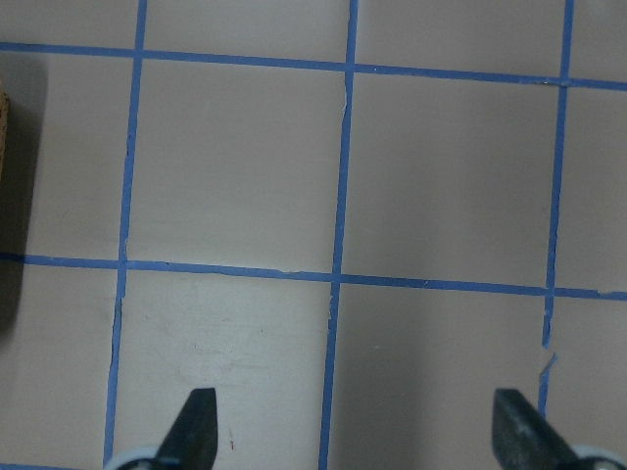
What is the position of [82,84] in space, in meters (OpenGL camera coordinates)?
(-0.265, 0.173, -0.514)

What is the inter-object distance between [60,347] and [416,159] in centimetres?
45.4

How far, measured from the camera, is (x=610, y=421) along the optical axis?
511 millimetres

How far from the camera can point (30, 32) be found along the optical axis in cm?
51.5

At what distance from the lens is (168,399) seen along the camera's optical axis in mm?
508

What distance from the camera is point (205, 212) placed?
51.3cm

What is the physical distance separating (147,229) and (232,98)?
177 mm

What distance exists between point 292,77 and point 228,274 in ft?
0.77

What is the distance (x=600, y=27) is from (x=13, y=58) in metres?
0.67

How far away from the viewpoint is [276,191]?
0.51m

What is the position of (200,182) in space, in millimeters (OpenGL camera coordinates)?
(-131, 61, -513)

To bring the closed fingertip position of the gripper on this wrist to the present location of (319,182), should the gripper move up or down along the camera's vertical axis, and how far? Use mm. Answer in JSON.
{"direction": "up", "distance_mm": 119}

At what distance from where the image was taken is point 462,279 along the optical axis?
0.51 meters

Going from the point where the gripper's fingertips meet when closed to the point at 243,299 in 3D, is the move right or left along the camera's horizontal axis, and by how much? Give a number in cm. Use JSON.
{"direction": "left", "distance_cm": 9.4}

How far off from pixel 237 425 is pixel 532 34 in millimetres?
555

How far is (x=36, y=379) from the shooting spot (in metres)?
0.51

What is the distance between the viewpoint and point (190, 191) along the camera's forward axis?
0.51 meters

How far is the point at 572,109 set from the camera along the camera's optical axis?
0.52 metres

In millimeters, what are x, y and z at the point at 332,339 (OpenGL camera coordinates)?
(19, -115, -511)

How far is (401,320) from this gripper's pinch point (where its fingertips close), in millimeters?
363

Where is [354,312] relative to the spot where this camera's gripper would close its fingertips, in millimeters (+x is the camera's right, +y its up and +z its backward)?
(30, -28, -351)

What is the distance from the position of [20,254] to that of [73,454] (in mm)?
233
